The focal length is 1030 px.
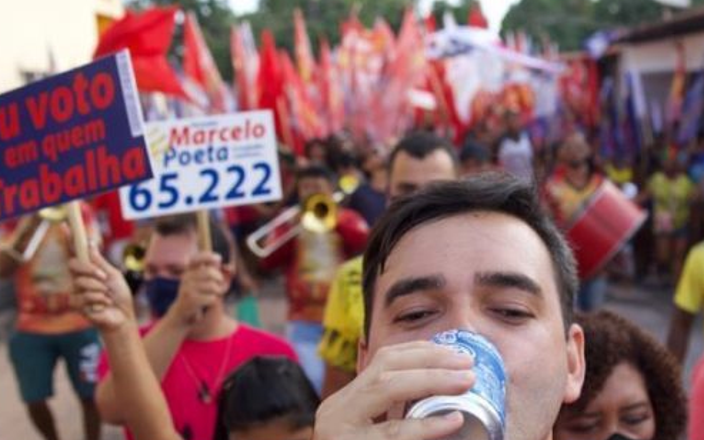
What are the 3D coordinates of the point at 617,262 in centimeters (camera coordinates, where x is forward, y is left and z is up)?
(1187, -311, -48)

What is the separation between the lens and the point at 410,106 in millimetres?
16001

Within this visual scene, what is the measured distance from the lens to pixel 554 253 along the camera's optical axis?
150cm

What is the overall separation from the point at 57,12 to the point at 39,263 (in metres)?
12.4

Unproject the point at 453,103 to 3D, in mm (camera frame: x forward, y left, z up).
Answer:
(16339, -1602, 1810)

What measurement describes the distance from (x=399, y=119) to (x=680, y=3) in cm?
580

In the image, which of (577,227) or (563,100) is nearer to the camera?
(577,227)

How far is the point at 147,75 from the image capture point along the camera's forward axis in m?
4.68

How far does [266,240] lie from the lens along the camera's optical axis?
6.25m

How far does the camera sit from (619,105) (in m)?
14.5

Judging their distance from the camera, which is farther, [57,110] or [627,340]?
[57,110]

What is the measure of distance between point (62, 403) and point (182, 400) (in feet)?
18.7

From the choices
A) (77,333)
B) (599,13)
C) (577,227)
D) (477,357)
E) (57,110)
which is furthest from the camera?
(599,13)

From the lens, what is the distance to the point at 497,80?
19080 mm

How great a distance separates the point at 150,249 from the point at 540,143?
46.5 feet

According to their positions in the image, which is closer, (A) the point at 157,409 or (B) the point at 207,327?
(A) the point at 157,409

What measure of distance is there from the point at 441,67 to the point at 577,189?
29.3ft

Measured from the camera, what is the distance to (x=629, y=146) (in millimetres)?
14157

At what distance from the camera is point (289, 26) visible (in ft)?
141

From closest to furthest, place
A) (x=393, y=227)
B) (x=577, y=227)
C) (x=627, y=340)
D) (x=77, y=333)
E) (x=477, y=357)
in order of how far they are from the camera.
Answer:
(x=477, y=357), (x=393, y=227), (x=627, y=340), (x=577, y=227), (x=77, y=333)

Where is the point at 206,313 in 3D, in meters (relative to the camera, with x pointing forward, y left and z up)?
(3.49, 0.48, -0.31)

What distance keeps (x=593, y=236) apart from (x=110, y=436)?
4133mm

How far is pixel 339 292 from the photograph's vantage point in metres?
3.92
